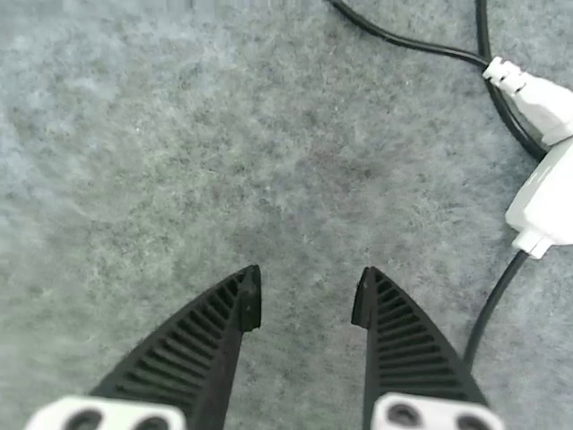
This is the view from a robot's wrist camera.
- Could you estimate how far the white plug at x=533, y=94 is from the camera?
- Depth: 0.140 metres.
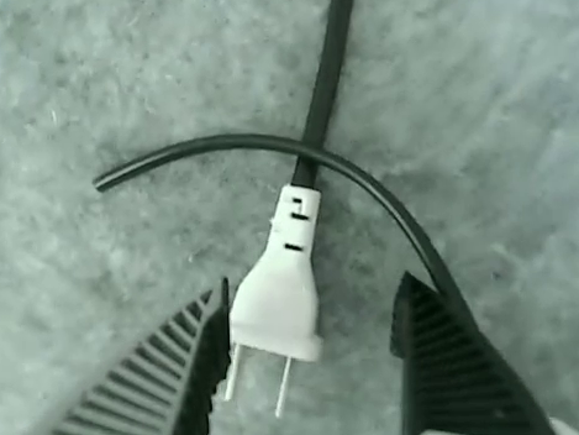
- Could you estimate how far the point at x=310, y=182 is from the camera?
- Depth: 0.130 metres.
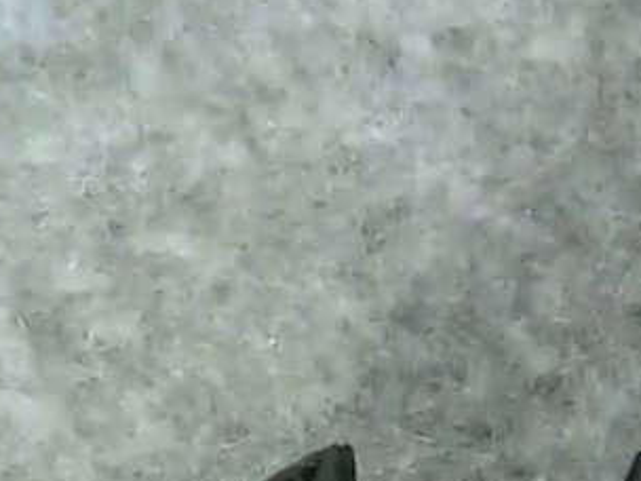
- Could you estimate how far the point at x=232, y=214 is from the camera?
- Depth: 0.161 metres.
